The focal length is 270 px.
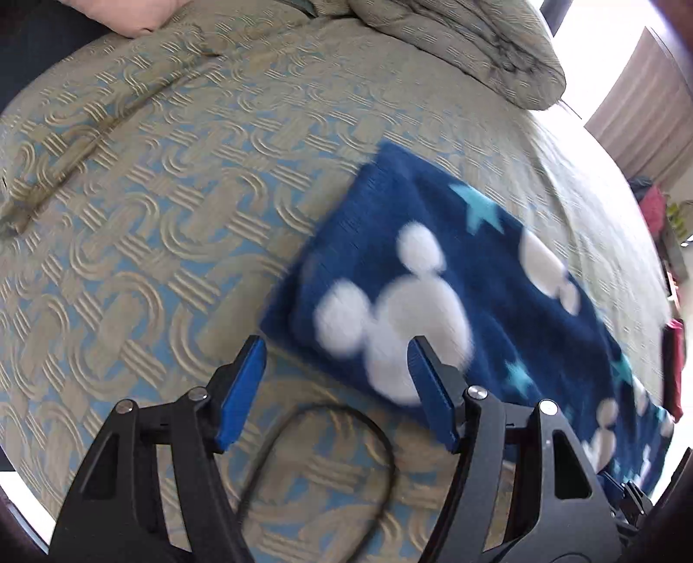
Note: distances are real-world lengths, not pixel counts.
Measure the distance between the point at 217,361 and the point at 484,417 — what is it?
143mm

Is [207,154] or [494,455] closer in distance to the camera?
[494,455]

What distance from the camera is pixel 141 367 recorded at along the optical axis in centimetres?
13.0

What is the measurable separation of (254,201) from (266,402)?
148mm

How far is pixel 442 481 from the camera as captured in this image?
0.132m

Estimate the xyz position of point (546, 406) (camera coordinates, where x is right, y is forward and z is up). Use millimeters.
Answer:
(68, 59, -42)

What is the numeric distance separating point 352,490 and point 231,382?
11.0 cm

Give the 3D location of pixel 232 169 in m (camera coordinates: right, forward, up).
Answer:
(-0.091, 0.212, 0.095)

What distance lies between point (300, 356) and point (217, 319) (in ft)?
0.197

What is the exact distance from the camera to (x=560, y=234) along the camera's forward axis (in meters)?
0.263

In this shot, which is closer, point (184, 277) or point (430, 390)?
point (430, 390)

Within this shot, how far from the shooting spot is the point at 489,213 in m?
0.184

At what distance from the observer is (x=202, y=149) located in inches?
8.41

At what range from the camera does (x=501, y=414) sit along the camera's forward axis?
0.062 metres

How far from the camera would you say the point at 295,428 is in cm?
13.5

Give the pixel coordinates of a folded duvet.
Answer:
(455, 39)

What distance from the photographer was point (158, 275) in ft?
0.540

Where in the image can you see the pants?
(476,277)

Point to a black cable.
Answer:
(392, 470)

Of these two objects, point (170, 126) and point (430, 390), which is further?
point (170, 126)
